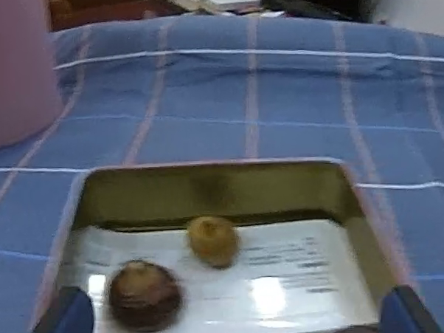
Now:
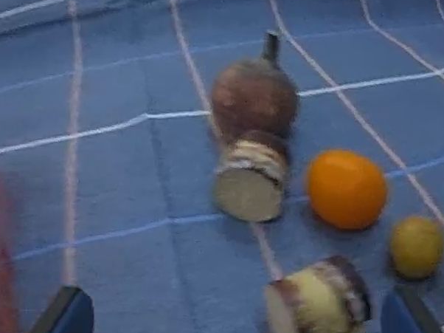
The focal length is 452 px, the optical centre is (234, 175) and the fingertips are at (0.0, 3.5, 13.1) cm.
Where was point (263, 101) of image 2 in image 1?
out of view
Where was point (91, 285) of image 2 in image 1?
[440, 315]
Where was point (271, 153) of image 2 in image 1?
out of view
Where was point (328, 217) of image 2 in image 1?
out of view
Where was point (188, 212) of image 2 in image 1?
out of view
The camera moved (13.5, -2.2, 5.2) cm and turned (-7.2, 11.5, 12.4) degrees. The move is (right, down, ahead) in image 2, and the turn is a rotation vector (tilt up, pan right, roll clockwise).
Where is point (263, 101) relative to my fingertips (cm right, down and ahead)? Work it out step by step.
Same point in image 1: out of view, so can't triangulate
Estimated depth ~ 23.7 cm
Right of the camera = (x - centre x) * depth / focal length = (263 - 234) * 23.7 / 452 = 1.5 cm
Down from the camera = (y - centre y) * depth / focal length = (101 - 175) * 23.7 / 452 = -3.9 cm
Offset = (right, down, depth) - fingertips = (1.5, -3.9, 23.7) - (0.0, 3.5, 13.1) = (1.5, -7.4, 10.6) cm
Between the fingers? no
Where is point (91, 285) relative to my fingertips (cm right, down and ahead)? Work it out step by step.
Same point in image 1: (440, 315)
Lens distortion: too large to triangulate
Estimated depth ~ 18.5 cm
Right of the camera ~ -6.2 cm
Down from the camera ~ 4.8 cm
Offset = (right, down, depth) - fingertips = (-6.2, 4.8, 18.5) - (0.0, 3.5, 13.1) = (-6.2, 1.3, 5.4) cm
Between the fingers? no
